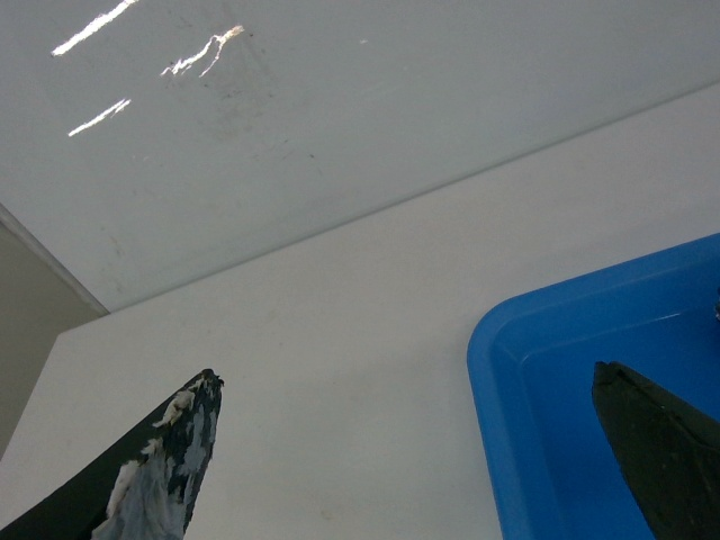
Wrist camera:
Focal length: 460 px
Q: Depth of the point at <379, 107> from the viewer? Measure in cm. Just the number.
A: 36.5
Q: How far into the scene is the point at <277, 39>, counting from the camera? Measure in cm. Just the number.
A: 34.2
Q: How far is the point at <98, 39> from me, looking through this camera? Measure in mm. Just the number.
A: 356
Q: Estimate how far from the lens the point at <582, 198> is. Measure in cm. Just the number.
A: 31.1
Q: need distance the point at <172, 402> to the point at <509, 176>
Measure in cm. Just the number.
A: 32.5
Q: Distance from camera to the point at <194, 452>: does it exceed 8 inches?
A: nope
